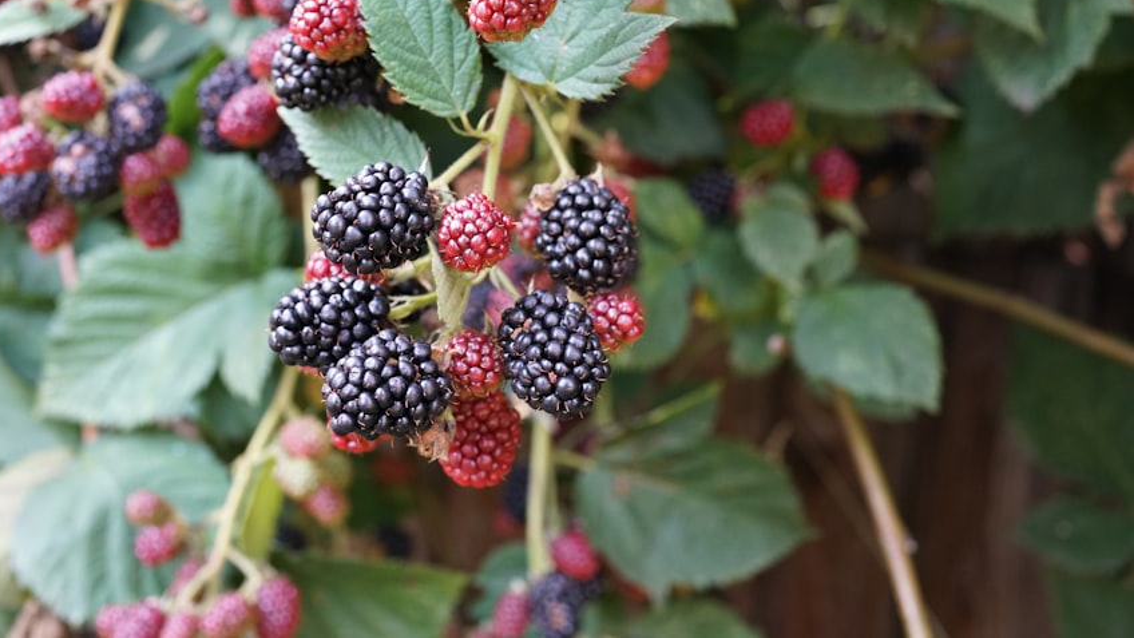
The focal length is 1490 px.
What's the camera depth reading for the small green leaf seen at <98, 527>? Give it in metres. 0.353 m
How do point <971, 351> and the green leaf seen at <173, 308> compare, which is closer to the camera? the green leaf seen at <173, 308>
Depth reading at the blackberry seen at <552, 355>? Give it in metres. 0.237 m
